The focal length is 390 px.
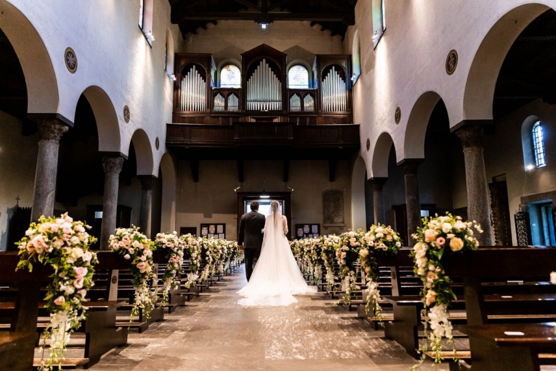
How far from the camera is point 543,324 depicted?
2.41 metres

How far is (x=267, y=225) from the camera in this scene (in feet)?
28.1

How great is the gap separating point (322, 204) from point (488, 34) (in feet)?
43.0

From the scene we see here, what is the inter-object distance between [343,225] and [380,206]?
418cm

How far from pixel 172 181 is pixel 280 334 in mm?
15060

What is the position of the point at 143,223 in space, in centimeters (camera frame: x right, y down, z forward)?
(-525, 148, 1502)

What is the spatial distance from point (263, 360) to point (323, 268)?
7.21 metres

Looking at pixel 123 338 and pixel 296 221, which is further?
pixel 296 221

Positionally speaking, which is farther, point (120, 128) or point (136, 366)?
point (120, 128)

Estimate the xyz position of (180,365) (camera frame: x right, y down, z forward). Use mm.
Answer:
(-871, 1596, 3436)

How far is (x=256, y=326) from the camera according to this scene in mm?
4938

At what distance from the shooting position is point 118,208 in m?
17.6

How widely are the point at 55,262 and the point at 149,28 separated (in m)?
13.2

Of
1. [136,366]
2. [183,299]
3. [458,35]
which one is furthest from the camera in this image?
[458,35]

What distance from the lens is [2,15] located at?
266 inches

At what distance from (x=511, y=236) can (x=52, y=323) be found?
618 inches

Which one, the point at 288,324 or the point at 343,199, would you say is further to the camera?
the point at 343,199

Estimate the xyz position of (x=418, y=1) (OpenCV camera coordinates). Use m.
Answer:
(3.70, -4.84, 10.17)

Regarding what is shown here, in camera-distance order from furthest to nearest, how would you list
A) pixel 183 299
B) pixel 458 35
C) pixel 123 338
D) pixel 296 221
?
pixel 296 221, pixel 458 35, pixel 183 299, pixel 123 338

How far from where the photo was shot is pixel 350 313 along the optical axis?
5.80 m

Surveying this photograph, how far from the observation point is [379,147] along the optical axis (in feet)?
47.6

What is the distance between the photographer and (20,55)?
747 cm

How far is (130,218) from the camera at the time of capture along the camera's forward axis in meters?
18.8
